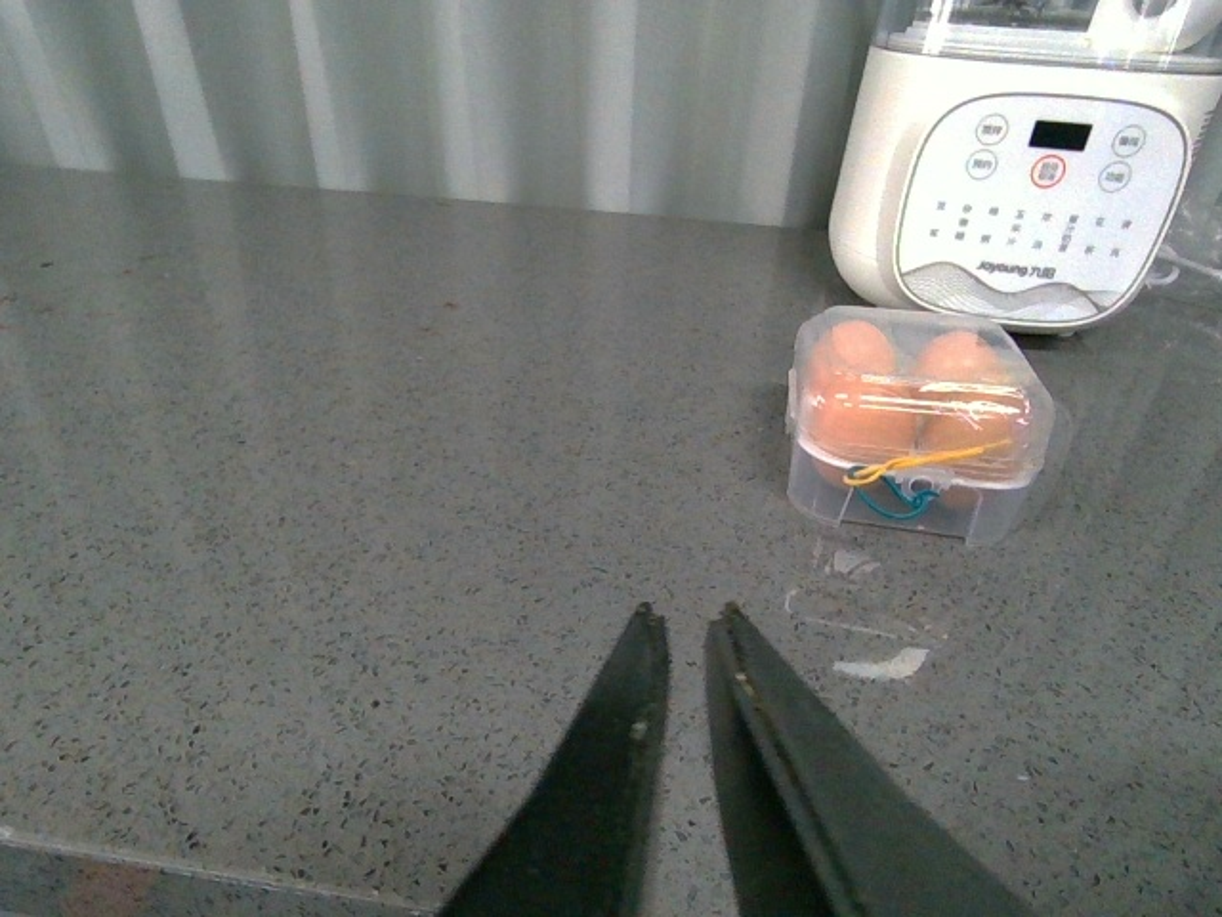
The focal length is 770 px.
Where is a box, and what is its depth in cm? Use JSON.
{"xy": [923, 411], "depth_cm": 30.5}
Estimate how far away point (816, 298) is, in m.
0.564
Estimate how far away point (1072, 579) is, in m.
0.301
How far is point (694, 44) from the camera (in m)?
0.678
